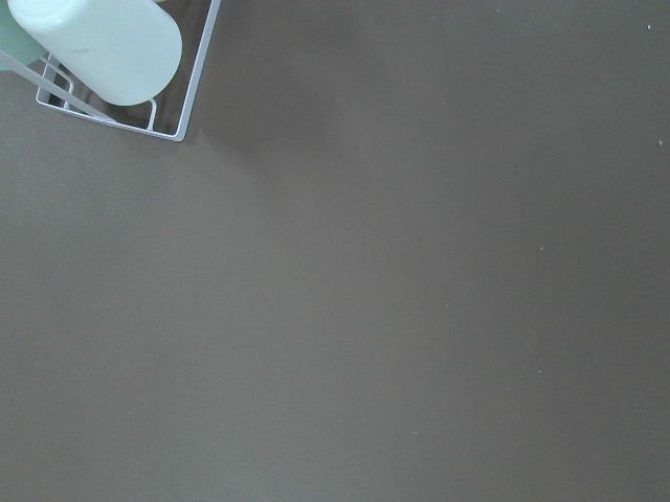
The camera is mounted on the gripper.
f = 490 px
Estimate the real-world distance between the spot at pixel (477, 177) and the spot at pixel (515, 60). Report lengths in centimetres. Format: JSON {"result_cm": 10.4}
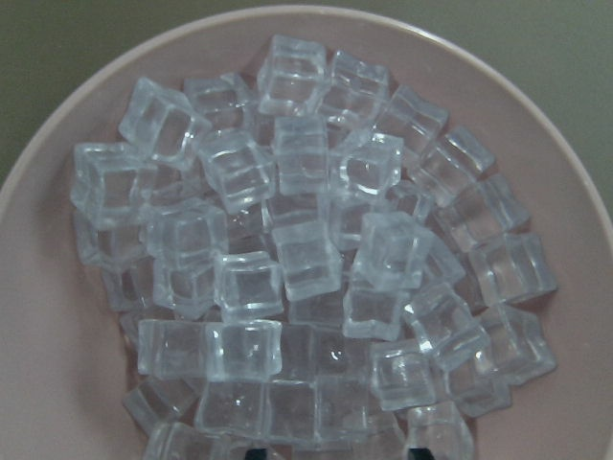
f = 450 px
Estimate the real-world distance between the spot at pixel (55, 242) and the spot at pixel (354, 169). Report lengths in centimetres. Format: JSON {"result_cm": 11.2}
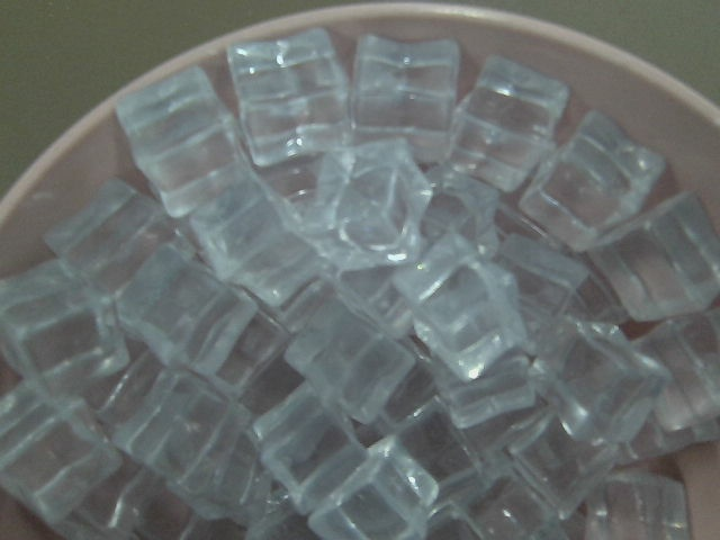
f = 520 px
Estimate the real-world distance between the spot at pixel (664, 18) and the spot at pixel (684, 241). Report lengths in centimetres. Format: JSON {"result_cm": 14.9}
